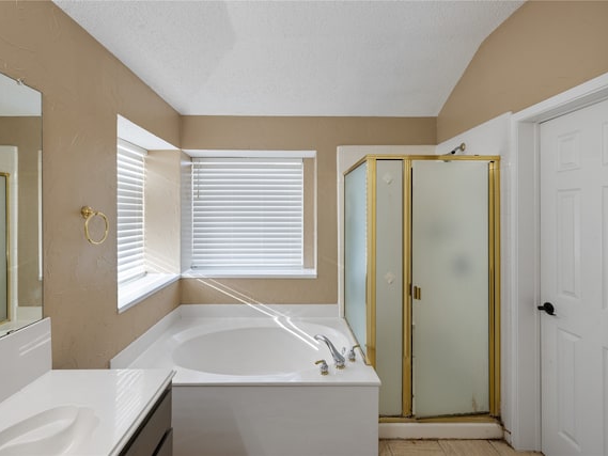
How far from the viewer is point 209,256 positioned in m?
3.00

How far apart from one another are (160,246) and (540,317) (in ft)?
8.99

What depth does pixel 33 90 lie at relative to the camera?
48.0 inches

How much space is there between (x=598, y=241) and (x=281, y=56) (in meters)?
2.03

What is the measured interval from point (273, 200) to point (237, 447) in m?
1.95

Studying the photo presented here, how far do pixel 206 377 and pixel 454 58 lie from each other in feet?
8.48

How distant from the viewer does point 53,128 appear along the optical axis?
1.33m

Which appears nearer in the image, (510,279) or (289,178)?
(510,279)

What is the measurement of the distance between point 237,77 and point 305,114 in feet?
2.18

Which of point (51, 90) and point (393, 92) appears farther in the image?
point (393, 92)

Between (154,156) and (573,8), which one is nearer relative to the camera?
(573,8)

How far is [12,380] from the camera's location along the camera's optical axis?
1.10m

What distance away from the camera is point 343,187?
2.71 metres

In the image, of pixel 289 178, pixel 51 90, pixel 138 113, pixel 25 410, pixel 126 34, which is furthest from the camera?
pixel 289 178

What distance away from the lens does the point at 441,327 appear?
1961 mm

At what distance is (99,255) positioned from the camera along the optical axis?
5.38ft

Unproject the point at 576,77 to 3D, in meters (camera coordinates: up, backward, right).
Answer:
(0.70, -1.48, 1.27)

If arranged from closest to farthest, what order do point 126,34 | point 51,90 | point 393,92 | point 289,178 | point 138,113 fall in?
point 51,90
point 126,34
point 138,113
point 393,92
point 289,178

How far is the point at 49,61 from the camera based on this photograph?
4.27 feet

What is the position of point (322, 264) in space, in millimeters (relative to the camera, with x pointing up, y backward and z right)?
(-318, -2771, 158)

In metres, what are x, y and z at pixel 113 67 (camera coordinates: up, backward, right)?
(0.88, -1.74, -1.05)

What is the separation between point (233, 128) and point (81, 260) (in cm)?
163

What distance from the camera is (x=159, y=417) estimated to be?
43.1 inches
